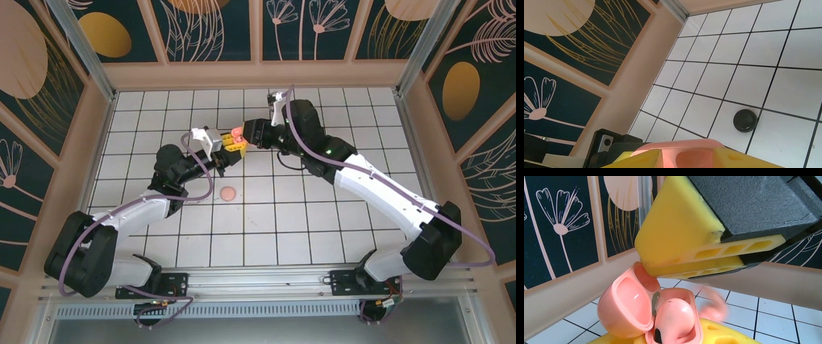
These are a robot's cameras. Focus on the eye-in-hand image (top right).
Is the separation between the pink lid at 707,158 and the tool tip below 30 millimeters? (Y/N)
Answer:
Y
